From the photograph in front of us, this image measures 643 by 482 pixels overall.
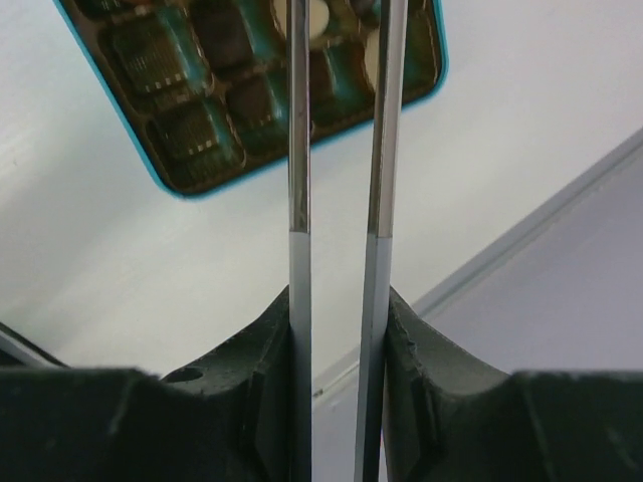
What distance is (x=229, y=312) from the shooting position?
344 mm

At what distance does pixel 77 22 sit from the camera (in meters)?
0.19

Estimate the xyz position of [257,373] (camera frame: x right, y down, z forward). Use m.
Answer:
(-0.011, 0.023, 0.075)

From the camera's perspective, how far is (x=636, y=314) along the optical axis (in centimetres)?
40.2

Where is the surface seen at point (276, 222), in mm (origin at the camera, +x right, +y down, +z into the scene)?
(-33, -14, 325)

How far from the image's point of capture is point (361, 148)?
0.33m

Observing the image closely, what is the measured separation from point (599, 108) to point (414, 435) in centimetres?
45.5

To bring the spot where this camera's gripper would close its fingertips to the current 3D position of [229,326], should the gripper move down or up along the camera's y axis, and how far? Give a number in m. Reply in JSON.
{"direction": "down", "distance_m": 0.051}

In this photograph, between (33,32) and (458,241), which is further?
(458,241)

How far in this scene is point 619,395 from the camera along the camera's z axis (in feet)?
0.10

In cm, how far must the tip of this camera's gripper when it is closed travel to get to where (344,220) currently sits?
20.1

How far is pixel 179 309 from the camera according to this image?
1.069 ft

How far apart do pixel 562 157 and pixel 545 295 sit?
0.500ft

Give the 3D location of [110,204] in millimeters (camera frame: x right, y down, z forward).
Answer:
(-131, -23, 277)

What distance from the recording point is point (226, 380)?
70 mm

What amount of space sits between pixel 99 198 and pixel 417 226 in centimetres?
24.6

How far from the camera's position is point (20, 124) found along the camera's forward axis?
0.794 feet

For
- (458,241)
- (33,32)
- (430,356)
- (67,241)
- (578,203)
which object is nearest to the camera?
(430,356)

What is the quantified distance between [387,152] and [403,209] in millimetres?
266

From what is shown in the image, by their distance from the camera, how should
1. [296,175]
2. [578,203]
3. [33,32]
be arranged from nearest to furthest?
[296,175] → [33,32] → [578,203]

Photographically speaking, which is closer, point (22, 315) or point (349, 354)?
point (22, 315)

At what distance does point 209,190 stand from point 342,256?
15.1cm

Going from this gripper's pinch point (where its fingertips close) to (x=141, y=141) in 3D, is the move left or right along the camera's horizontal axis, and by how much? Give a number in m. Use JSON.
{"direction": "left", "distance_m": 0.093}

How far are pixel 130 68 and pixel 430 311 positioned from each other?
373 millimetres

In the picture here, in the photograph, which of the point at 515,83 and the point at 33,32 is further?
the point at 515,83

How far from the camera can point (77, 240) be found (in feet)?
0.91

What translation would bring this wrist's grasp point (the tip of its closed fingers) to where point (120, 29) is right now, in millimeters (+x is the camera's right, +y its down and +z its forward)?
(-97, -113, 51)
